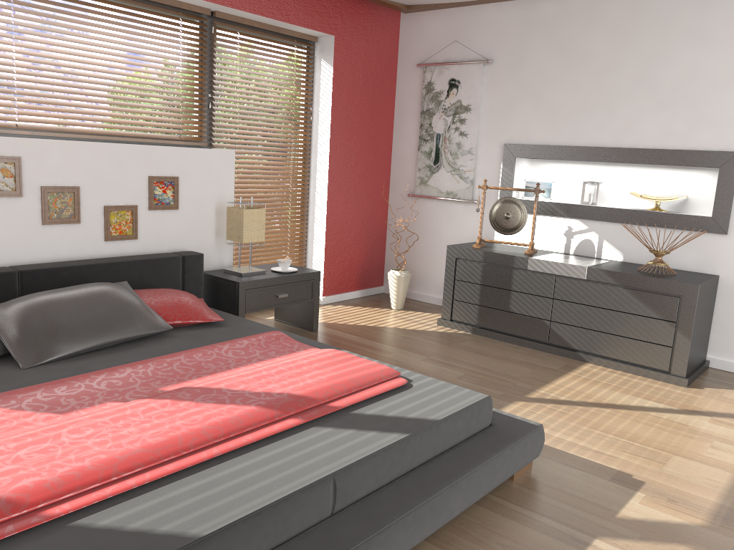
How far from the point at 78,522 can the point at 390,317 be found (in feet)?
11.5

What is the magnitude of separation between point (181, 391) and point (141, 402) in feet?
0.51

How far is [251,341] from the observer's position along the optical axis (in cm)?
287

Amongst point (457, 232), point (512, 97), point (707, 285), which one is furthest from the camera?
point (457, 232)

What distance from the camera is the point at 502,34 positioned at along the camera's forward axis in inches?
190

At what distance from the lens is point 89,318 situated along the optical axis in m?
2.76

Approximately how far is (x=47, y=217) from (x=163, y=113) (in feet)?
3.61

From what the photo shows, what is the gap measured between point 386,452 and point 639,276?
8.06 ft

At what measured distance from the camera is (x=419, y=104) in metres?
5.36

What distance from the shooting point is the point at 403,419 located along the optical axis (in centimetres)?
222

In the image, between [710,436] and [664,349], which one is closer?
[710,436]

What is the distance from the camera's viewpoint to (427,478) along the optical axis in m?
2.06

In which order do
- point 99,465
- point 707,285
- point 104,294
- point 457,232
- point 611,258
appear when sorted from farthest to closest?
point 457,232 > point 611,258 > point 707,285 > point 104,294 > point 99,465

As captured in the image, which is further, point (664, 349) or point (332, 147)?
point (332, 147)

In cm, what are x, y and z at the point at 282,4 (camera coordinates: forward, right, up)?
(441, -58, 188)

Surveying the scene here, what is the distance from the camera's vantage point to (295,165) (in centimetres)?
497

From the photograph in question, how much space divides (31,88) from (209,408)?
2348 millimetres

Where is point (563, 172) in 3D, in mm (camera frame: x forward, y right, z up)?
(4877, 1504, 789)

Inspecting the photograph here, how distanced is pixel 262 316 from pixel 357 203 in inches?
51.9

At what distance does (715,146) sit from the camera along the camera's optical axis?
3.97 metres

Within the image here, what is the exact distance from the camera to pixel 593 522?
2.21 metres

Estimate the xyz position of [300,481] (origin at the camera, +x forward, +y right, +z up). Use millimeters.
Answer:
(1758, -183, -572)

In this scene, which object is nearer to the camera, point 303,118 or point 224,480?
point 224,480
